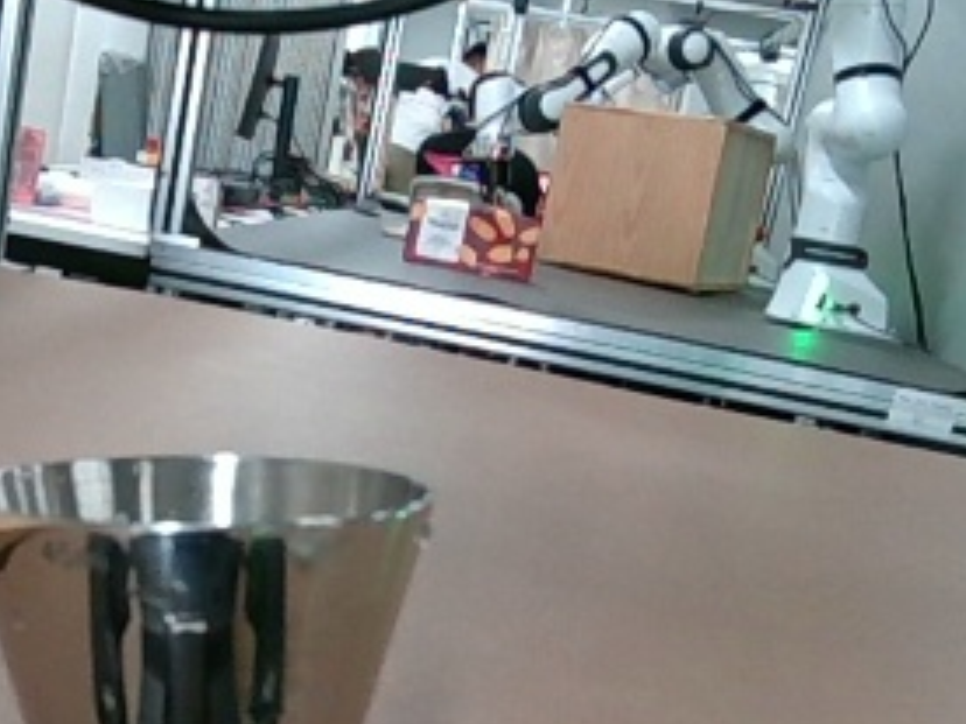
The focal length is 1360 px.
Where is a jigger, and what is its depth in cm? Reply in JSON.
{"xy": [190, 610], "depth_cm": 11.0}
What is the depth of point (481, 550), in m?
0.608
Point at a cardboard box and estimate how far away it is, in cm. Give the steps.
Position in the image: (659, 194)
Edge pixels: (554, 175), (756, 216)
Size in pixels = sqrt((756 - 554)^2 + (216 - 175)^2) = 206 px
Physical size ≈ 41.1 cm
Distance = focal length * physical size / size in pixels = 1360 * 41.1 / 206 = 271.3 cm
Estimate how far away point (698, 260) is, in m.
2.624
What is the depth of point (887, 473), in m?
1.012
